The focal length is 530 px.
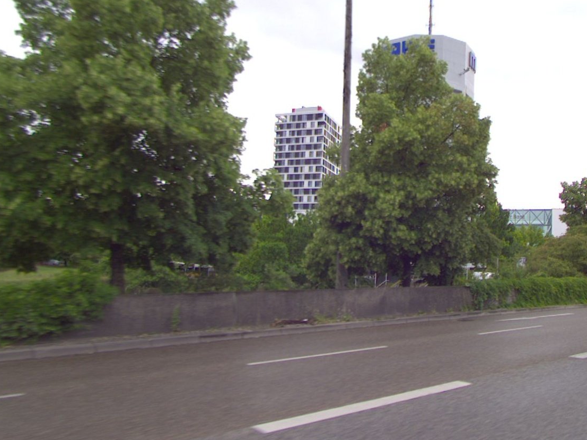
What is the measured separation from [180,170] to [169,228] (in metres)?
1.87

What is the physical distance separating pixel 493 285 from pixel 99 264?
44.2 ft

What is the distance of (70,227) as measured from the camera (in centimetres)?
1100

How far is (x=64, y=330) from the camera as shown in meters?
10.4

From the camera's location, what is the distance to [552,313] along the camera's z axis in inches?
669

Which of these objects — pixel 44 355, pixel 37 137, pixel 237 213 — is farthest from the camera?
pixel 237 213

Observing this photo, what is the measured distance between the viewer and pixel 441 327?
41.0 ft

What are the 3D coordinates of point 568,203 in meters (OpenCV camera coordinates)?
(21.59, -1.25, 39.65)

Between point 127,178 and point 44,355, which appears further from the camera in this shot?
point 127,178

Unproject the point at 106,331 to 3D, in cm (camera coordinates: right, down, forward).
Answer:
(-371, 216, 1083)

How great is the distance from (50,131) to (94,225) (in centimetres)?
195

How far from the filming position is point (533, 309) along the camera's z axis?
62.4 ft

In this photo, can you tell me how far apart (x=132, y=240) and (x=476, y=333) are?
7.97m

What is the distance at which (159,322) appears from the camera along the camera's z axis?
1148 cm

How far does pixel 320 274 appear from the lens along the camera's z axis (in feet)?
67.8

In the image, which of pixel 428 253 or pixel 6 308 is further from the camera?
pixel 428 253

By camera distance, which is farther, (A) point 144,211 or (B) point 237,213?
(B) point 237,213

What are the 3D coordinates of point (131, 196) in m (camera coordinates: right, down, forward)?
(-3.61, -0.49, 12.34)

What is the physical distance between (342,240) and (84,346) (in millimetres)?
8413

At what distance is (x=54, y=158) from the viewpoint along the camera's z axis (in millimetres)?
11085

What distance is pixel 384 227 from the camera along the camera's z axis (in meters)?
15.6

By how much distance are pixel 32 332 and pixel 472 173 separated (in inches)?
493

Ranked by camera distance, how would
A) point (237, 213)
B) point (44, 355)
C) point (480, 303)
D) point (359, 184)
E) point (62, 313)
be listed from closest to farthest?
1. point (44, 355)
2. point (62, 313)
3. point (237, 213)
4. point (359, 184)
5. point (480, 303)
